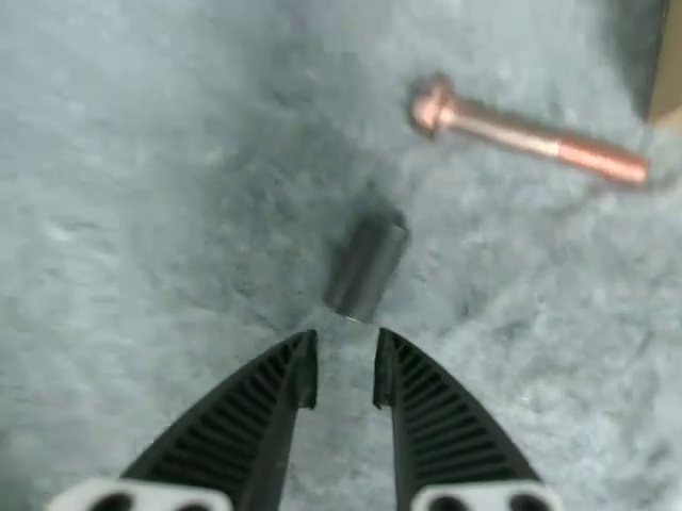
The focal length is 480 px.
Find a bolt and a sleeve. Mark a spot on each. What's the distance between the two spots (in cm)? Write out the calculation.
Bolt: pixel (528, 132), depth ≈ 15.2 cm
Sleeve: pixel (364, 267), depth ≈ 15.6 cm
Offset in the image plane ≈ 6.7 cm
Depth offset = 15.6 - 15.2 = 0.4 cm
Distance = √(offset in the image plane² + depth offset²) = √(6.7² + 0.4²) = 6.7 cm
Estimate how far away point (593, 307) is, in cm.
15.2
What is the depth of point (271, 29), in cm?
17.9
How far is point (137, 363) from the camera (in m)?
0.18
